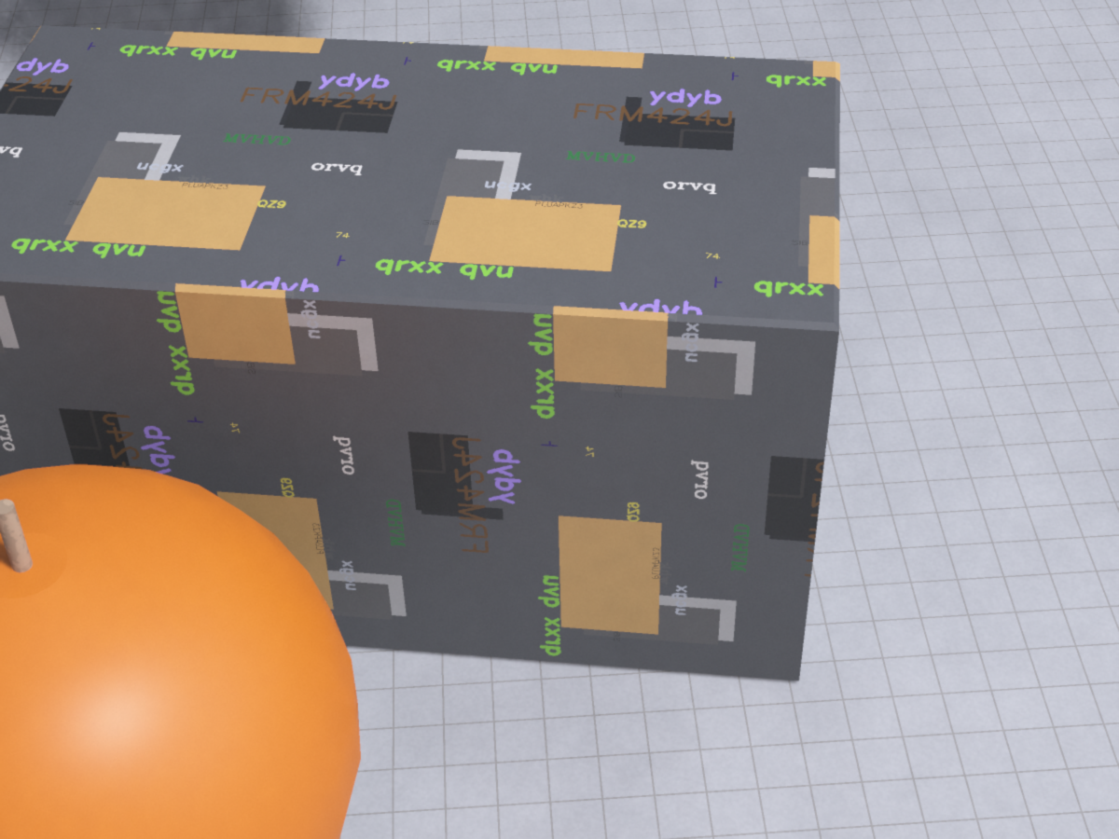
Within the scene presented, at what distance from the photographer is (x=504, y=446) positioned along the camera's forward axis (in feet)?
0.864

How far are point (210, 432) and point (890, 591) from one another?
0.388 ft

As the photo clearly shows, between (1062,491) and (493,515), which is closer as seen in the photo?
(493,515)

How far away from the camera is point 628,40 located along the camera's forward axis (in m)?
0.440

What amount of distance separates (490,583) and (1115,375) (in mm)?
138

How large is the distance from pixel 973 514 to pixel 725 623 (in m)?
0.061

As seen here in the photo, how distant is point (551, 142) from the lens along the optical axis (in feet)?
0.900

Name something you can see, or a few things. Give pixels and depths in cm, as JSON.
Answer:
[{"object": "box", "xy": [445, 323], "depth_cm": 24.9}]

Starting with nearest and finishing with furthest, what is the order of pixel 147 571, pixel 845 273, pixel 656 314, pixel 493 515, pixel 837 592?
pixel 147 571 → pixel 656 314 → pixel 493 515 → pixel 837 592 → pixel 845 273

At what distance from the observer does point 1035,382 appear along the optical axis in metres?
0.345

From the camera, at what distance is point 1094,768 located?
0.279 m

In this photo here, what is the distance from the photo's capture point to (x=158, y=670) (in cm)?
21.4

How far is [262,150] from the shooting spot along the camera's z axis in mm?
274

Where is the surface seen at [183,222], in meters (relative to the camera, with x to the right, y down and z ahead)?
(-0.055, -0.029, 0.261)

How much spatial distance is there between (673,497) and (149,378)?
7.9 cm

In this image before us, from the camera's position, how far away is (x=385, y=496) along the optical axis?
0.273m

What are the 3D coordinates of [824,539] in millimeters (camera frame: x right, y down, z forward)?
(47, 21, 316)

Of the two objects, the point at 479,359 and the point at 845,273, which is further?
the point at 845,273
